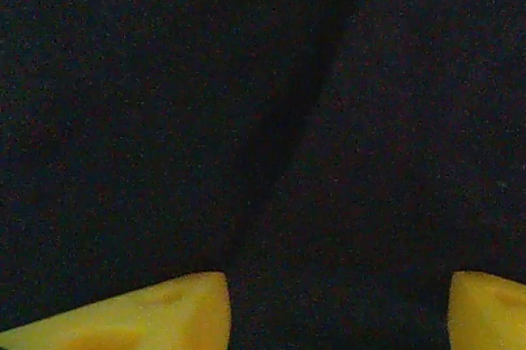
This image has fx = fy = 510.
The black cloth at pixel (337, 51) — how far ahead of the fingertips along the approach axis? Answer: 15 mm
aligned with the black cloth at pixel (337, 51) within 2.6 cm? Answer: no
